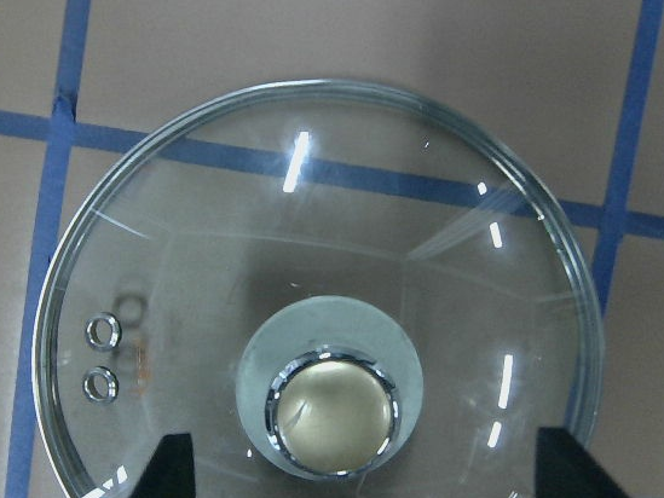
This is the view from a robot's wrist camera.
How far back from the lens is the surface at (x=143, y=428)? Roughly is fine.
roughly 10 inches
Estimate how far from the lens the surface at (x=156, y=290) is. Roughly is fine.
roughly 9 inches
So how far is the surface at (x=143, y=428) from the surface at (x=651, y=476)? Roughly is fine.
roughly 9 inches
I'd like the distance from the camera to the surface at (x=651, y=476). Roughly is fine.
roughly 10 inches
